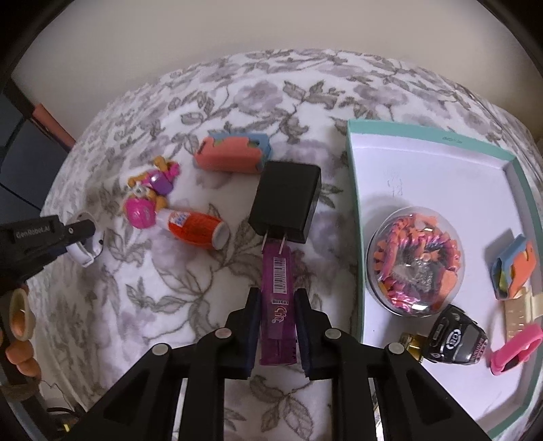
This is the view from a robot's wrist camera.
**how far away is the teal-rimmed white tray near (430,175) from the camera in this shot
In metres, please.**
0.145 metres.

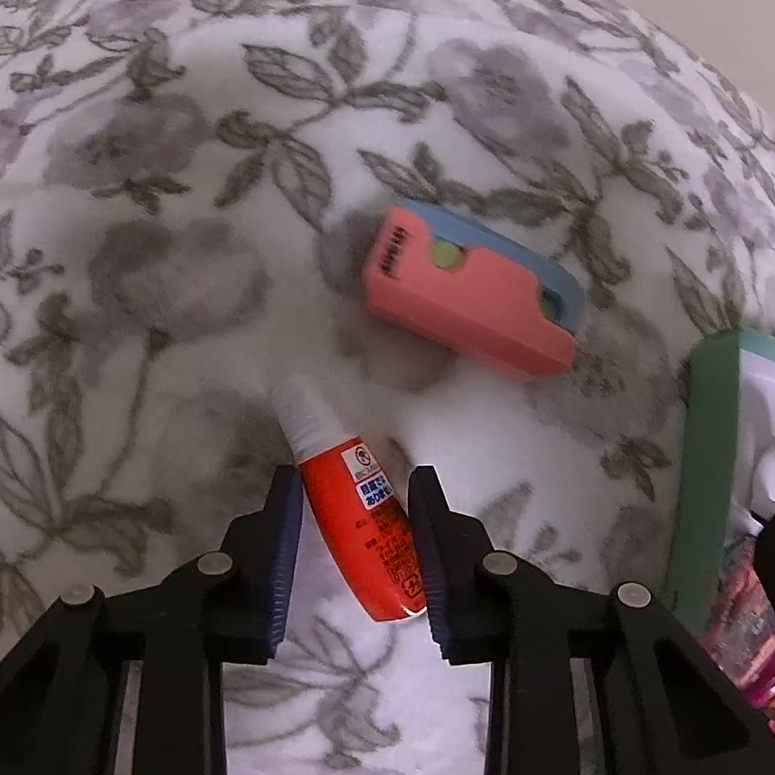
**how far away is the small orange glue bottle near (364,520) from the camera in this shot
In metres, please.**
0.113 metres.

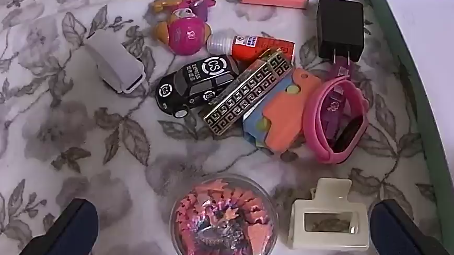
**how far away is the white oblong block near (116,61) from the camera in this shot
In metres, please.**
0.242 metres.

